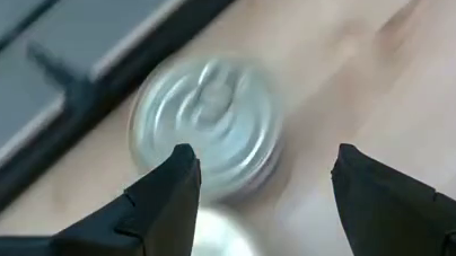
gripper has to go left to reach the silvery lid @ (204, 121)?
yes
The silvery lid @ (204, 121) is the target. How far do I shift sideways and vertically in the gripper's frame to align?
left 2.5 centimeters, then down 2.2 centimeters
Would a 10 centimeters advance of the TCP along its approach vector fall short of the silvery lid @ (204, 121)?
no
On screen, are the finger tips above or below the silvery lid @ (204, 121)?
below
